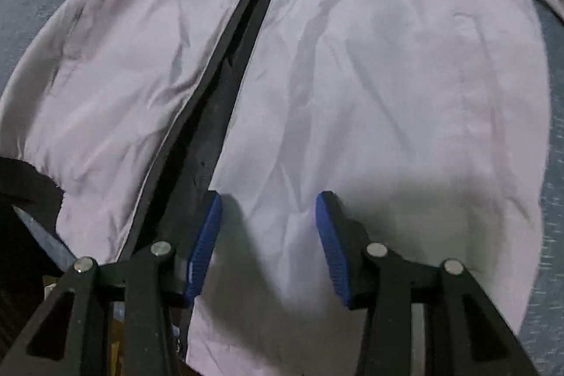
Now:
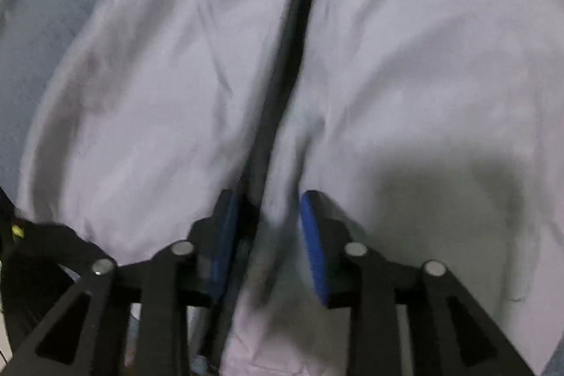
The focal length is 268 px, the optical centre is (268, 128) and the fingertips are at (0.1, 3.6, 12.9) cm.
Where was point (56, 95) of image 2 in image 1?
[43, 39]
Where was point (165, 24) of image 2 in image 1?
out of view
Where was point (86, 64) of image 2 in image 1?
[74, 18]
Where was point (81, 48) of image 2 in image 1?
[72, 3]
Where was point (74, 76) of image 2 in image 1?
[62, 25]
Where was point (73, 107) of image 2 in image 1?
[56, 52]
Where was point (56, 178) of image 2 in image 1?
[28, 113]
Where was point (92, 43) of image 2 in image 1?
[82, 1]
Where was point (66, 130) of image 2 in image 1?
[47, 71]
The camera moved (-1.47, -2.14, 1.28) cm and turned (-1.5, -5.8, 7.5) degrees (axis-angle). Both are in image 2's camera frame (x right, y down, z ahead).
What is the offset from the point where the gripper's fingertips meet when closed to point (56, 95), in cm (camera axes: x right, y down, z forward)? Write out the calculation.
In image 1: (43, 39)
Lens distortion: too large to triangulate
Estimated depth ≈ 19.5 cm
Right of the camera ≈ -20.2 cm
Down from the camera ≈ -3.2 cm
From the fingertips = (right, down, depth) − fingertips = (-20.2, -3.2, 19.5) − (0.1, 3.6, 12.9) = (-20.3, -6.8, 6.6) cm
Between the fingers? no
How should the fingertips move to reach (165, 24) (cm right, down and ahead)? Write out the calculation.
In image 1: out of view, so can't triangulate
Estimated depth ≈ 16.7 cm
Right of the camera ≈ -7.2 cm
Down from the camera ≈ -7.3 cm
From the fingertips = (right, down, depth) − fingertips = (-7.2, -7.3, 16.7) − (0.1, 3.6, 12.9) = (-7.3, -10.9, 3.8) cm
Between the fingers? no
